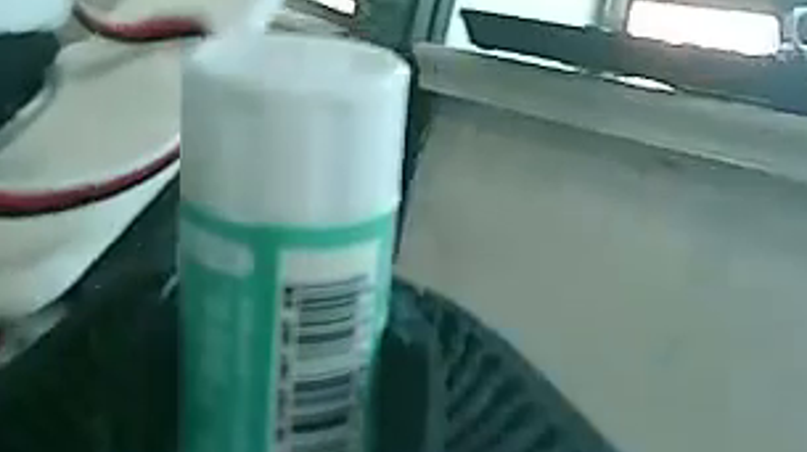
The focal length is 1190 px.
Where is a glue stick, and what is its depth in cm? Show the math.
Location: (292, 114)
Edge pixels: (182, 369), (373, 375)
Size in the image = sqrt((373 - 182)**2 + (375 - 369)**2) = 191 px
Actual size ~ 1.9 cm
Distance from the camera = focal length * actual size / size in the image = 1190 * 1.9 / 191 = 11.8 cm
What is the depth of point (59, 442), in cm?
10.0
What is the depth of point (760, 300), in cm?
59.1
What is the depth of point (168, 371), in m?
0.119
